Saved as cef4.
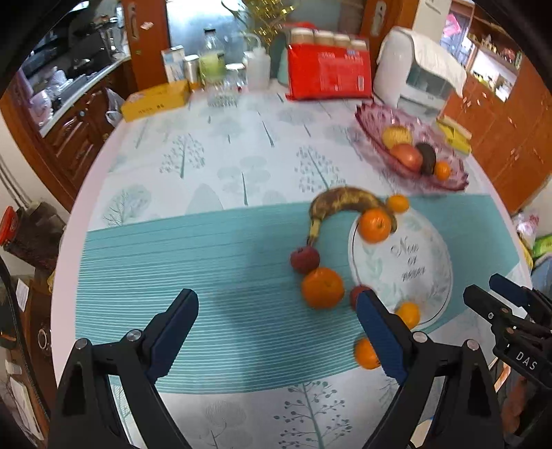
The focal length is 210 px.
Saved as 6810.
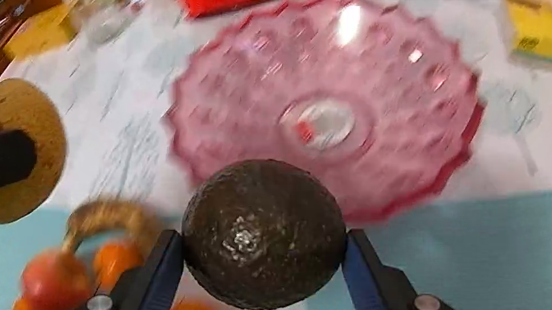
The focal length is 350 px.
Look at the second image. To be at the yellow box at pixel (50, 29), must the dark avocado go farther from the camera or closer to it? Farther
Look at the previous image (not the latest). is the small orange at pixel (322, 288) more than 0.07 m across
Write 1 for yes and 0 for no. 0
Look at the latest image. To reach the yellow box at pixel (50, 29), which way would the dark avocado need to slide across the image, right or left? Left
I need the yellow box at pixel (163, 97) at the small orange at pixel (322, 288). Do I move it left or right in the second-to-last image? Right
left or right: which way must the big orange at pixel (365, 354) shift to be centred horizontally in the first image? Left
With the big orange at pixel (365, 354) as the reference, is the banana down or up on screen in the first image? Up
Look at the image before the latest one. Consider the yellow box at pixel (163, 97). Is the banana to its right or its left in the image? Right
